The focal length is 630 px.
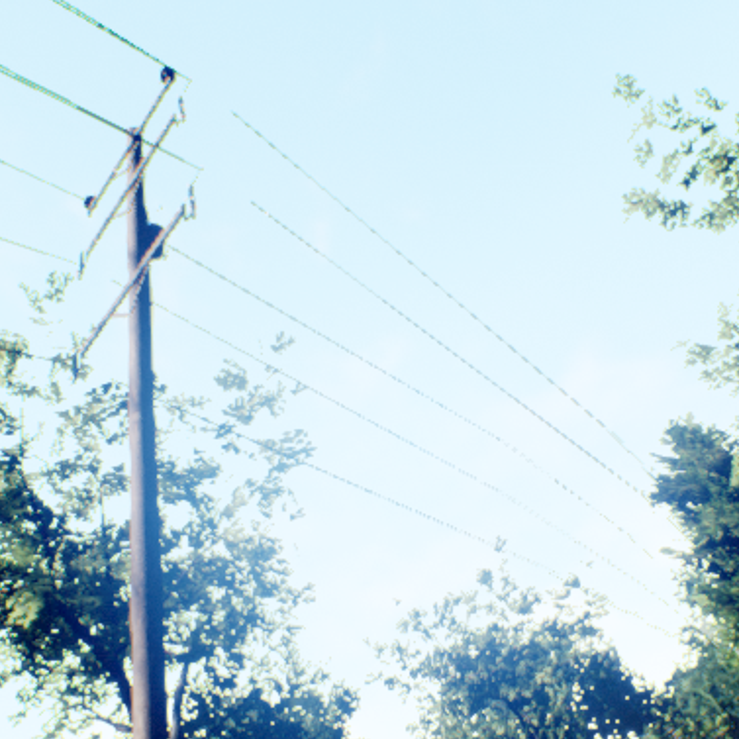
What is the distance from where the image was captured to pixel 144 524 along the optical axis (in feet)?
14.9

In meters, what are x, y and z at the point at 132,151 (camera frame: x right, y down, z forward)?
(-2.75, -2.47, 8.12)

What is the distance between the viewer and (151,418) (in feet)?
17.4

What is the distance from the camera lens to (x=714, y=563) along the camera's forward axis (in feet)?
73.2

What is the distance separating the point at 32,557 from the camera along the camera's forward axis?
54.4ft

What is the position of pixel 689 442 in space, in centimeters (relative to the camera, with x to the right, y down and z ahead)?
(1314, 308, 2444)

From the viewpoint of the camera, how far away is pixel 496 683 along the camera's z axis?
4384cm

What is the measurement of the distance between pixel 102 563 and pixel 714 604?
19996 mm

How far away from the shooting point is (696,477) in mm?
22977

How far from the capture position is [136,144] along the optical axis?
8.24 metres

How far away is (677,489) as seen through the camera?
23.4 metres

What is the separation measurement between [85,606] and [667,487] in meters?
21.4

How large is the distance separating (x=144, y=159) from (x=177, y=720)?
21.0m

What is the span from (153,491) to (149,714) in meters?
1.64

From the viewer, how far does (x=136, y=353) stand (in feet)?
18.9

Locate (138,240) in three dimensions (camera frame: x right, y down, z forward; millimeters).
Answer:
(-2323, -1244, 6899)
